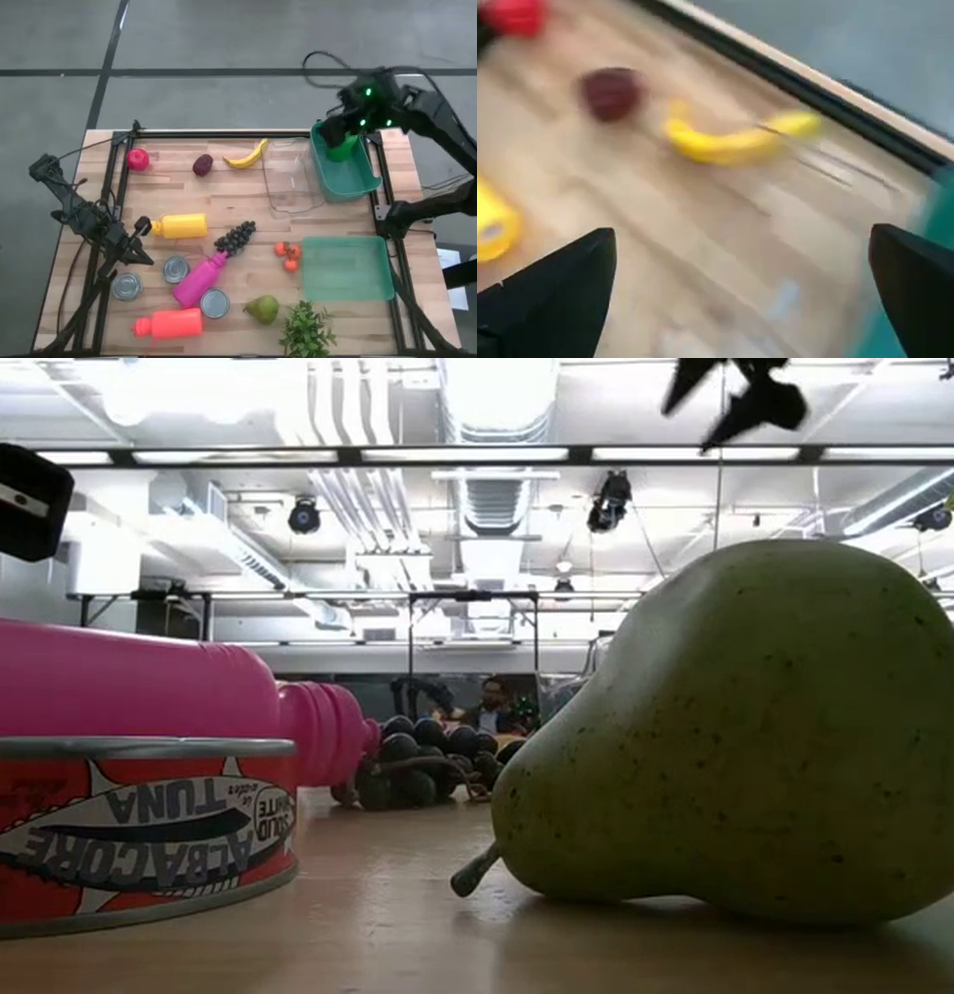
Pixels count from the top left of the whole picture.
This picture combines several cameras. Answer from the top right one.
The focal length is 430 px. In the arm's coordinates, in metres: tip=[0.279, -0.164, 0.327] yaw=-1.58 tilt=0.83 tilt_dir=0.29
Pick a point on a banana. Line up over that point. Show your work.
Banana: at (733, 136)
Where the gripper would land: (835, 339)
Offset right in the image ≈ -0.081 m
Offset up in the image ≈ 0.202 m
Image right, in the arm's axes = (cos(yaw), sin(yaw)) = (cos(-1.58), sin(-1.58)) = (-0.009, -1.000)
Image up, in the arm's axes = (-sin(yaw), cos(yaw)) = (1.000, -0.009)
Move = offset right · image right + offset up · image up = -0.081 · (-0.009, -1.000) + 0.202 · (1.000, -0.009) = (0.203, 0.079) m
Target = tip + move = (0.279, -0.164) + (0.203, 0.079) = (0.482, -0.085) m
Distance to move = √(0.203² + 0.079²) = 0.218 m
Lined up already (within 0.02 m)? 0.218 ≥ 0.02, so no
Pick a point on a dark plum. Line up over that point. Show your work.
Dark plum: at (609, 91)
Where the gripper would land: (835, 339)
Offset right in the image ≈ -0.225 m
Offset up in the image ≈ 0.275 m
Image right, in the arm's axes = (cos(yaw), sin(yaw)) = (cos(-1.58), sin(-1.58)) = (-0.009, -1.000)
Image up, in the arm's axes = (-sin(yaw), cos(yaw)) = (1.000, -0.009)
Move = offset right · image right + offset up · image up = -0.225 · (-0.009, -1.000) + 0.275 · (1.000, -0.009) = (0.277, 0.223) m
Target = tip + move = (0.279, -0.164) + (0.277, 0.223) = (0.556, 0.059) m
Distance to move = √(0.277² + 0.223²) = 0.356 m
Lined up already (within 0.02 m)? 0.356 ≥ 0.02, so no
